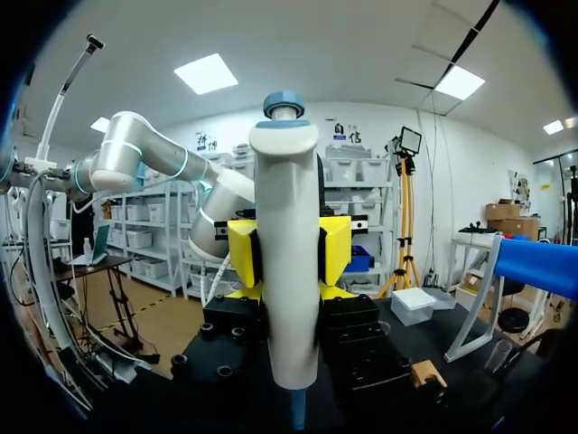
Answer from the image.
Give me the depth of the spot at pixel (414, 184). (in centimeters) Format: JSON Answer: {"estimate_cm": 211.5}
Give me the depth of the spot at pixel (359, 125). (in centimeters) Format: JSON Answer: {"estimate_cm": 224.1}
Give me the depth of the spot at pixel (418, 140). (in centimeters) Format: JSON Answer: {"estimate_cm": 141.7}
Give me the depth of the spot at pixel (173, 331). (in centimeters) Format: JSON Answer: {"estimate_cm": 124.3}
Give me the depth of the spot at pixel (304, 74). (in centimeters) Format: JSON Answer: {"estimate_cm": 176.6}
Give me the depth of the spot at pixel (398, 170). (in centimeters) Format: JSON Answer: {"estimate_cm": 167.5}
